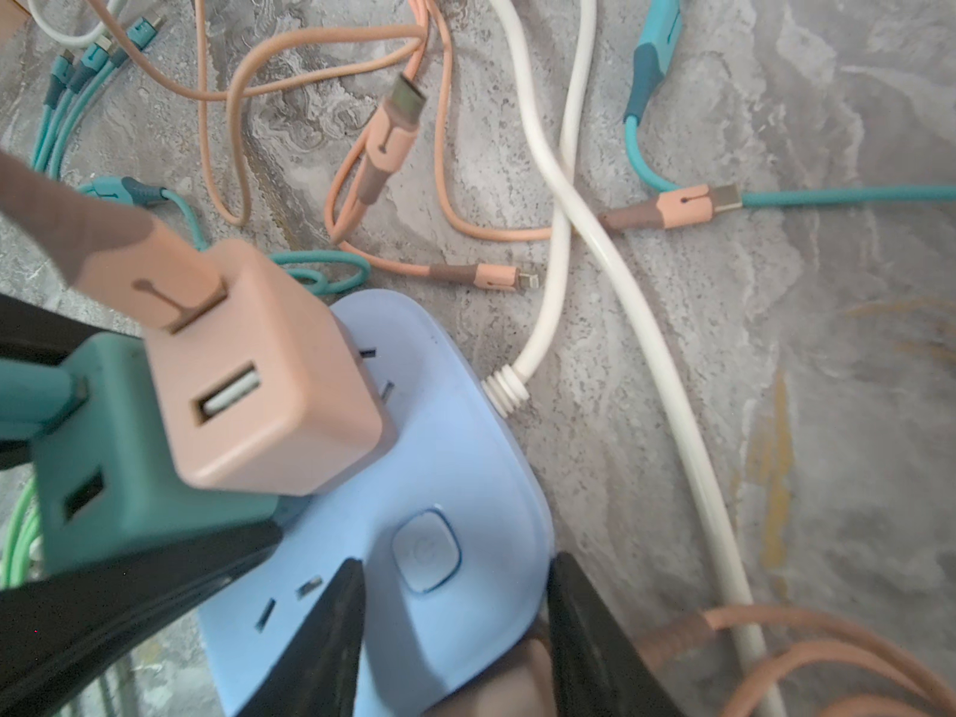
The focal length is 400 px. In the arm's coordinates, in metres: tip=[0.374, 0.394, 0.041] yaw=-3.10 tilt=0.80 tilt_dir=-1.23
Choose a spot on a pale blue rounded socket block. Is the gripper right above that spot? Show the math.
Pale blue rounded socket block: at (452, 474)
Spot straight below the gripper: (441, 579)
Error right in the picture ≈ 0.003 m
Error up in the picture ≈ 0.022 m
Picture right, in the arm's axes = (cos(yaw), sin(yaw)) = (cos(-3.10), sin(-3.10)) = (-0.999, -0.042)
Picture up, in the arm's axes = (-sin(yaw), cos(yaw)) = (0.042, -0.999)
Move = error right · picture right + error up · picture up = 0.003 · (-0.999, -0.042) + 0.022 · (0.042, -0.999) = (-0.002, -0.022) m
New position = tip + move = (0.374, 0.394) + (-0.002, -0.022) = (0.372, 0.372) m
Length of the move = √((-0.002)² + (-0.022)²) = 0.022 m
Lined up (within 0.02 m)? 0.022 ≥ 0.02, so no
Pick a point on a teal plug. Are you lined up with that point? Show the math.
Teal plug: at (118, 503)
Spot straight below the gripper: (441, 579)
Error right in the picture ≈ -0.041 m
Error up in the picture ≈ 0.018 m
Picture right, in the arm's axes = (cos(yaw), sin(yaw)) = (cos(-3.10), sin(-3.10)) = (-0.999, -0.042)
Picture up, in the arm's axes = (-sin(yaw), cos(yaw)) = (0.042, -0.999)
Move = error right · picture right + error up · picture up = -0.041 · (-0.999, -0.042) + 0.018 · (0.042, -0.999) = (0.042, -0.016) m
New position = tip + move = (0.374, 0.394) + (0.042, -0.016) = (0.416, 0.378) m
Length of the move = √(0.042² + (-0.016)²) = 0.045 m
Lined up (within 0.02 m)? 0.045 ≥ 0.02, so no
